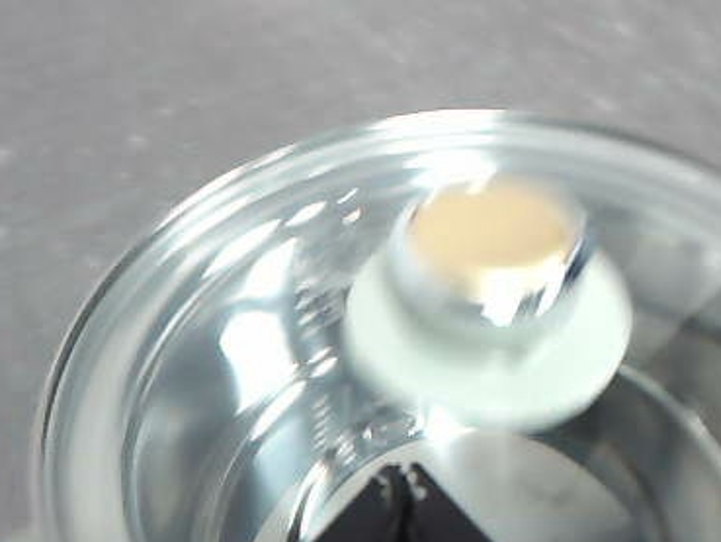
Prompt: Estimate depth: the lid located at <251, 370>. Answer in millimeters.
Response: Close to 309 millimeters.

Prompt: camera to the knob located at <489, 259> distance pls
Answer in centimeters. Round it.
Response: Estimated at 20 centimeters.

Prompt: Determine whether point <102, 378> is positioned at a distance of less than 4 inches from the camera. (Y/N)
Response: N

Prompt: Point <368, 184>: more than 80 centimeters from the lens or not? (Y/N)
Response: N

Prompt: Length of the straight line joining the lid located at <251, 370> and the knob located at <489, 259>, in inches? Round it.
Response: It's about 5 inches.

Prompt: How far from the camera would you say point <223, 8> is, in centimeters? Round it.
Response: 66 centimeters or so.

